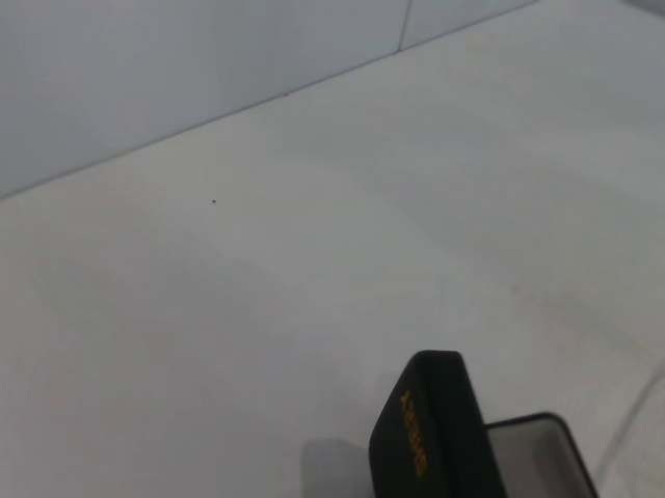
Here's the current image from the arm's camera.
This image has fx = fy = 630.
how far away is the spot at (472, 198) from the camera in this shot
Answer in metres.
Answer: 0.425 metres or so.
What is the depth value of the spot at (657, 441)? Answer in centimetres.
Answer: About 31.0 centimetres from the camera.
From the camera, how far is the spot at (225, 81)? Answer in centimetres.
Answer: 42.5 centimetres, roughly.
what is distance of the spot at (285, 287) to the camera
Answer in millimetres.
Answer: It's roughly 348 millimetres from the lens.
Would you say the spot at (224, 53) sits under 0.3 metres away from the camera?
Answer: No.
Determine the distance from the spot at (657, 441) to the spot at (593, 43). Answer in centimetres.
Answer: I get 47.2 centimetres.
